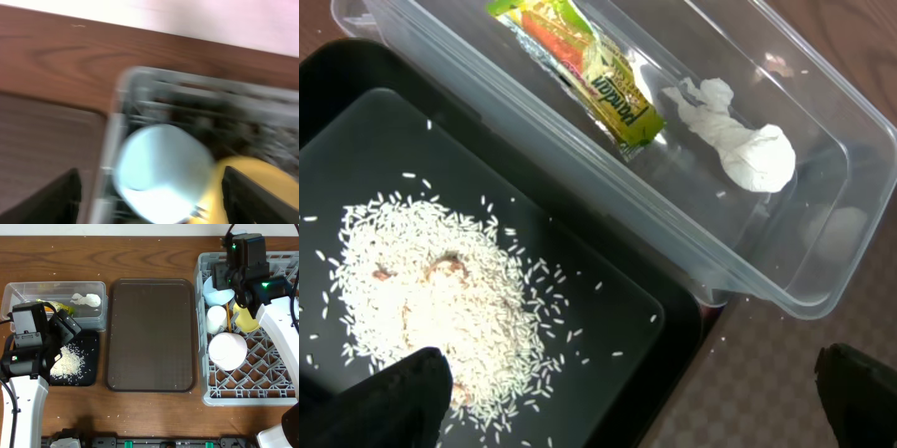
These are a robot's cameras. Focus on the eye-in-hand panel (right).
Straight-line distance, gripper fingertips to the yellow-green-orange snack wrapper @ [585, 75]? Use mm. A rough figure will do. Around 230 mm to the yellow-green-orange snack wrapper @ [585, 75].
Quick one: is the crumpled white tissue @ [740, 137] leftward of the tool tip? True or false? false
